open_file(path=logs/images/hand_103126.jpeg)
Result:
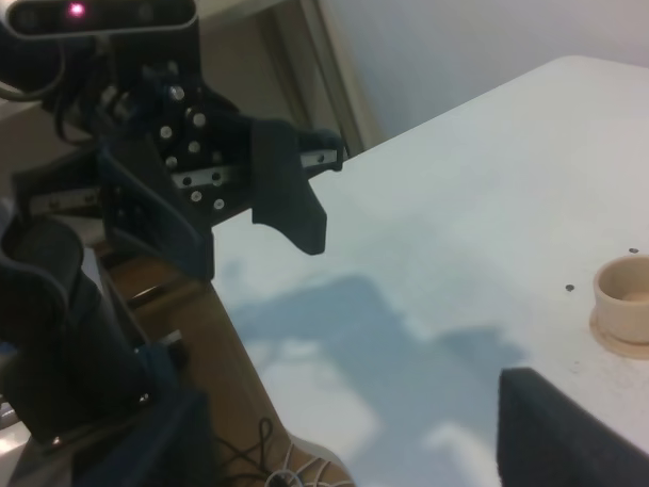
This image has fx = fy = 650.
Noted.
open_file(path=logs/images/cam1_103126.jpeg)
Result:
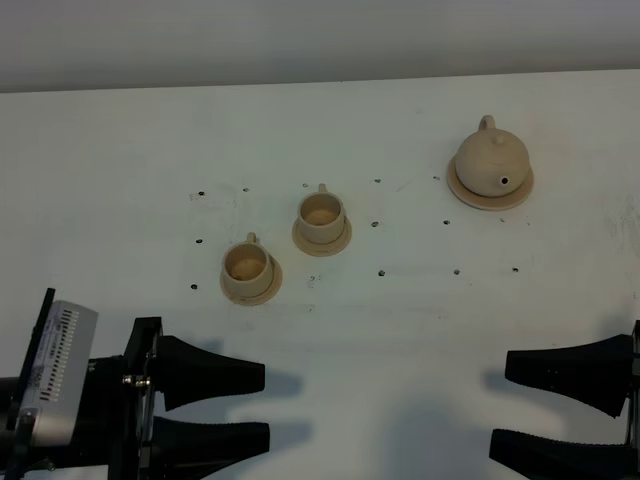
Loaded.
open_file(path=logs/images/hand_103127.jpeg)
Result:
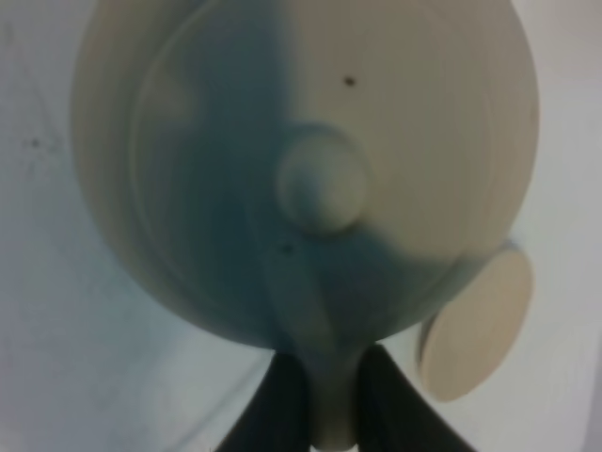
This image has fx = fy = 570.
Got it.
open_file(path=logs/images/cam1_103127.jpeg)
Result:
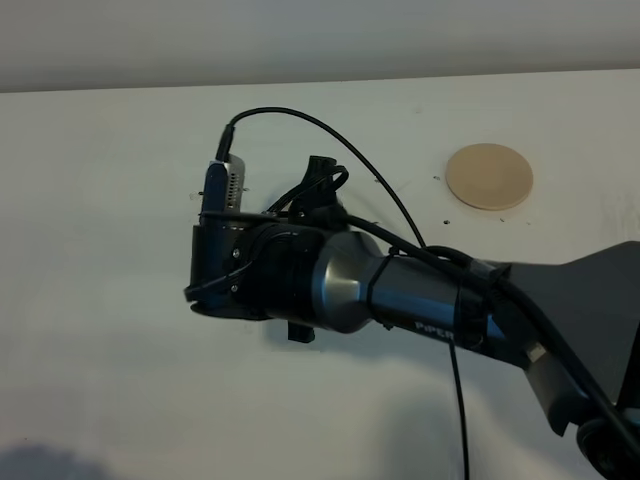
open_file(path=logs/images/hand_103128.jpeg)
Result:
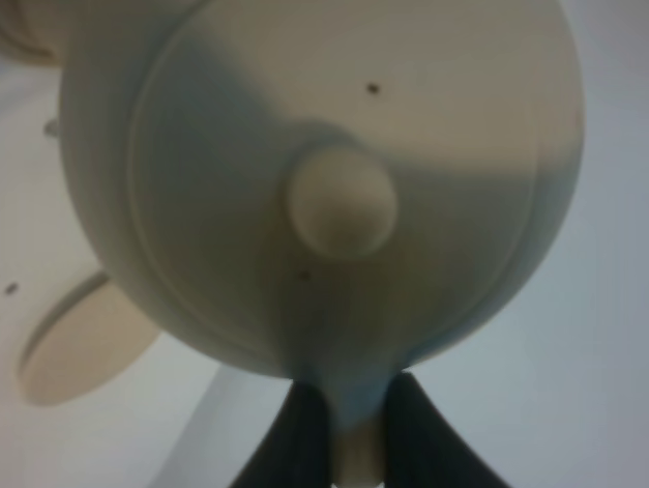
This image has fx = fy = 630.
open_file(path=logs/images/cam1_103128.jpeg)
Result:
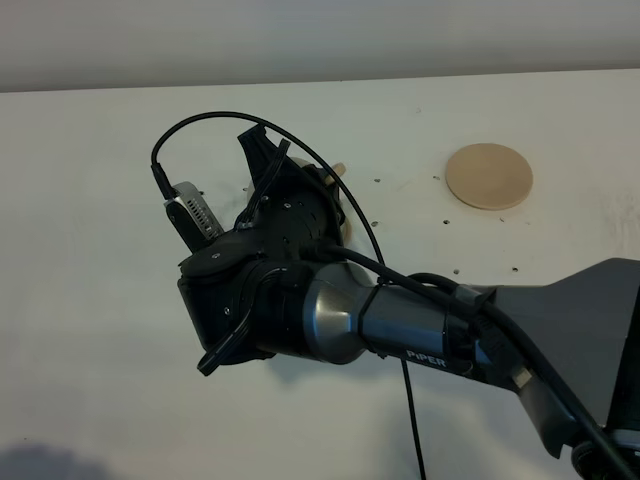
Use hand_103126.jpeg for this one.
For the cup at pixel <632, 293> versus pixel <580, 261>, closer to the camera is the cup at pixel <632, 293>.
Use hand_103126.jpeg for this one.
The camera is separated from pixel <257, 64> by 229.8 centimetres.
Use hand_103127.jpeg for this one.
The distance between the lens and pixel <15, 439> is 20.7 centimetres.
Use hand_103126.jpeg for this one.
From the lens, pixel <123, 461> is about 9.0 centimetres away.
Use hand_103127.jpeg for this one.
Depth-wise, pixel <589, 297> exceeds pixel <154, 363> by 28.9 centimetres.
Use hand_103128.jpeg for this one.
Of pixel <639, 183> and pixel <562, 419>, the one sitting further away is pixel <562, 419>.
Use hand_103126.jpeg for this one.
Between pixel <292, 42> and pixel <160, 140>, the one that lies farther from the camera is pixel <292, 42>.
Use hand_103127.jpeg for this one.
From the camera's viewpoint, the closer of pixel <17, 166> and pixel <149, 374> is pixel <17, 166>.
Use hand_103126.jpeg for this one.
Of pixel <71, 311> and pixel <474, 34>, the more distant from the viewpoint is pixel <474, 34>.
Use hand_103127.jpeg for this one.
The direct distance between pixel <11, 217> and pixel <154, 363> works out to 8.5 centimetres.
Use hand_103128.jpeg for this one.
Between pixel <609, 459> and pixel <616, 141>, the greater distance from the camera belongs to pixel <609, 459>.
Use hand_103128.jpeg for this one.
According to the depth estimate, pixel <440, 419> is 9.8 centimetres from the camera.
